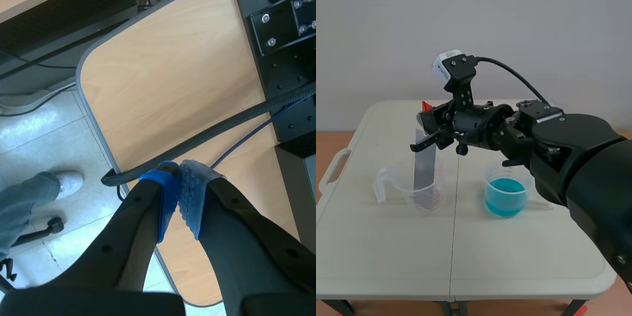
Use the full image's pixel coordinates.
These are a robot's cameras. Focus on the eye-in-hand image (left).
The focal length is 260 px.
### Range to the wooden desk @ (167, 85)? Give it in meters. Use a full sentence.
The z-distance from the camera to the wooden desk @ (167, 85) is 0.362 m.

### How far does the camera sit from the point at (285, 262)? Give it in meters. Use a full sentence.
The distance between the lens and the point at (285, 262) is 0.063 m.

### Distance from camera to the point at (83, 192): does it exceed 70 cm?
Yes.

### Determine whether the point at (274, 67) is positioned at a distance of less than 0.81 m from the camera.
Yes.

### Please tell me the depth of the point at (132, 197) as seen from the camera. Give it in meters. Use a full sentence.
The z-distance from the camera to the point at (132, 197) is 0.094 m.

